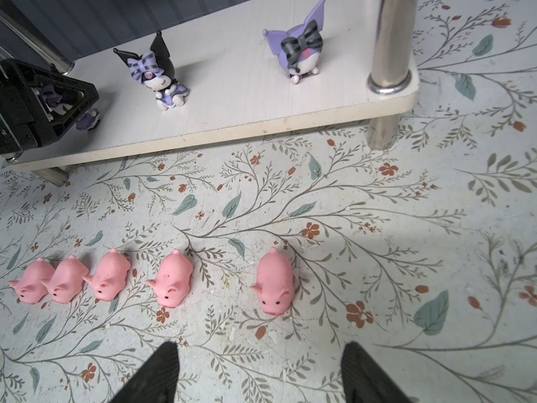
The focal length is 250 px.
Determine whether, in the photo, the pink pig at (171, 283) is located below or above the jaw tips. above
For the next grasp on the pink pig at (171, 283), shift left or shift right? left
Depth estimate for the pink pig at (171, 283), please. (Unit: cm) 22.5 cm
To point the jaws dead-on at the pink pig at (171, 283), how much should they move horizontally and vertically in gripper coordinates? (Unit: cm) 7.8 cm left / 6.6 cm down
